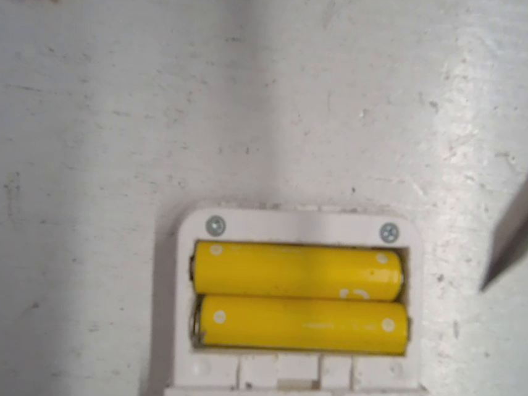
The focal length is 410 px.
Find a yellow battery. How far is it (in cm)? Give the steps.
Position in the image: (238, 269)
Opposite edges: (193, 267), (402, 275)
Span in the image = sqrt((402 - 193)**2 + (275 - 267)**2) = 209 px
Actual span ~ 4.1 cm
Depth = focal length * actual span / span in the image = 410 * 4.1 / 209 = 8.0 cm
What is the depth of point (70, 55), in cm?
9.4
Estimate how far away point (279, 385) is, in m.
0.081
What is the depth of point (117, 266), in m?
0.095
